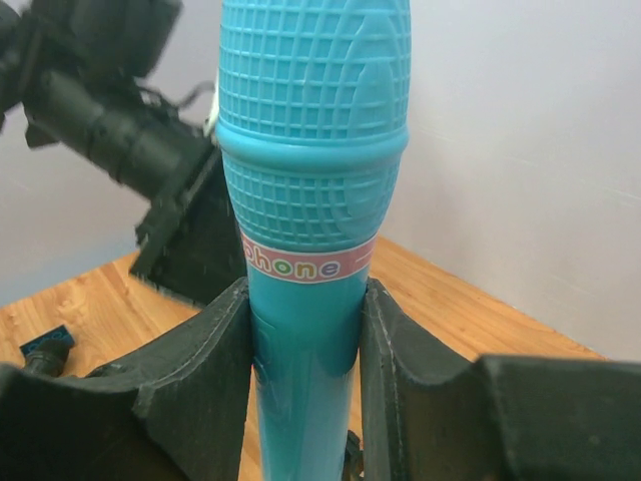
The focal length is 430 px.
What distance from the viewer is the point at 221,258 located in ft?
0.82

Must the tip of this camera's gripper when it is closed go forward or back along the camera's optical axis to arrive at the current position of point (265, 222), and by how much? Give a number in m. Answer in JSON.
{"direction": "back", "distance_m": 0.054}

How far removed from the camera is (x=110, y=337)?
66.4cm

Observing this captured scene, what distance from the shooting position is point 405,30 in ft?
0.26

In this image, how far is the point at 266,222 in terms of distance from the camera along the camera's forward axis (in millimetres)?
95

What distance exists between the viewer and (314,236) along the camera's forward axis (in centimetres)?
9.5

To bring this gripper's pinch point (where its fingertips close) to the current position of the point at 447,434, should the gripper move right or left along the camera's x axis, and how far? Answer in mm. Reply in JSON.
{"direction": "right", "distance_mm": 20}

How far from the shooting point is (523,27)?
512 millimetres

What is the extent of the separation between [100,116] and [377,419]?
0.26 meters

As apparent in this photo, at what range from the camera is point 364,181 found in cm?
8.9

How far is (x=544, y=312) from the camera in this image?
641 millimetres

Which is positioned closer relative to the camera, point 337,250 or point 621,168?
point 337,250

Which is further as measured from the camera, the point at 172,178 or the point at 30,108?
the point at 30,108

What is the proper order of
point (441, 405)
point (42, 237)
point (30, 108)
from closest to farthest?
point (441, 405) → point (30, 108) → point (42, 237)

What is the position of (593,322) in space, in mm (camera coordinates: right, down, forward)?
(374, 112, 585)

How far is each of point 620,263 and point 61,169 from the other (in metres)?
0.86

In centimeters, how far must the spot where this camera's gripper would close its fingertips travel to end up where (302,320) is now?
3.9

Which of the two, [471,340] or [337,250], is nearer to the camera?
[337,250]

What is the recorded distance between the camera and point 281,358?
0.391 ft

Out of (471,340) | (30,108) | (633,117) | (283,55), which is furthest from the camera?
(471,340)

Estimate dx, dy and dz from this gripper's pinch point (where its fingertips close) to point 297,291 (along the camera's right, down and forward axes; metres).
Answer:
(0.001, -0.005, -0.044)

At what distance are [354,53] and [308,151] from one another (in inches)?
0.76

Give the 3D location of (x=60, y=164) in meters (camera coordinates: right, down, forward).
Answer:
(-0.450, -0.131, 0.737)

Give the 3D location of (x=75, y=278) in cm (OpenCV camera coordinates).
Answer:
(-45.3, 6.9, 79.0)

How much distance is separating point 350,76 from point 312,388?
0.09m

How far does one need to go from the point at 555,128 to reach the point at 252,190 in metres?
0.55
